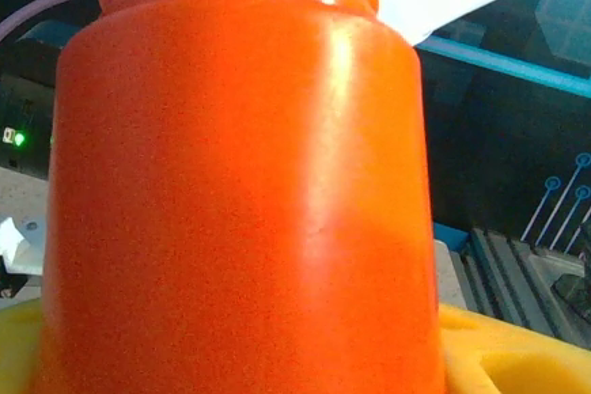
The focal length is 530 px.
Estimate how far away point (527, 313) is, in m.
0.53
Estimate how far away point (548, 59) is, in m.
0.58
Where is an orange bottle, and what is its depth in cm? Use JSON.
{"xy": [233, 213], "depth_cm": 5.1}
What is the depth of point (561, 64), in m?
0.58
